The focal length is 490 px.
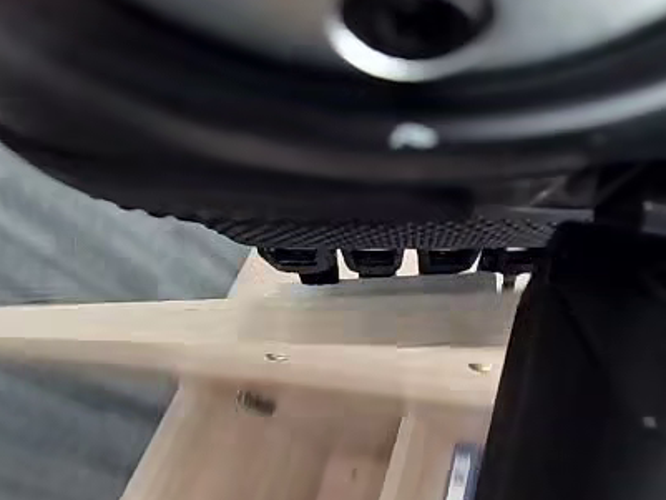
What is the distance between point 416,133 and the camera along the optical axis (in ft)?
0.164

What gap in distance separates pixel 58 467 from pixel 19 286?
10.36 inches

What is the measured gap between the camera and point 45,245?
79.0cm

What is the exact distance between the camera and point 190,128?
5.6 cm

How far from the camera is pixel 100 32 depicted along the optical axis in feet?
0.175

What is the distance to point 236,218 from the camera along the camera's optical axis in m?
0.073

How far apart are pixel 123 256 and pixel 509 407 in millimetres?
850

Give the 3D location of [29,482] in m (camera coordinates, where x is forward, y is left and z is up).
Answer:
(0.738, 0.416, -0.326)

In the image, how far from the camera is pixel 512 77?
45 mm

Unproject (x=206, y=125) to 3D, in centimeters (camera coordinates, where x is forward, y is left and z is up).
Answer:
(5.5, 1.2, 1.2)

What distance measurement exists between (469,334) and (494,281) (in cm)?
1.4

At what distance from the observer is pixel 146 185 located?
0.206ft

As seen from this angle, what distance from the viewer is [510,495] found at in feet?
0.178

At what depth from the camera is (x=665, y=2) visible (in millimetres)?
39

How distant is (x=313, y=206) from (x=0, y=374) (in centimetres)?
82.1

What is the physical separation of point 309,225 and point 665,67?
5.0 centimetres

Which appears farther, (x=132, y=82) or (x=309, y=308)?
(x=309, y=308)

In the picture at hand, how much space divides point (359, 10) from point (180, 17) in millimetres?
17

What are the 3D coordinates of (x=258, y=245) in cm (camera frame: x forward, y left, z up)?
(10.4, 1.4, 0.0)

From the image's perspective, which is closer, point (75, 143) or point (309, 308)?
point (75, 143)
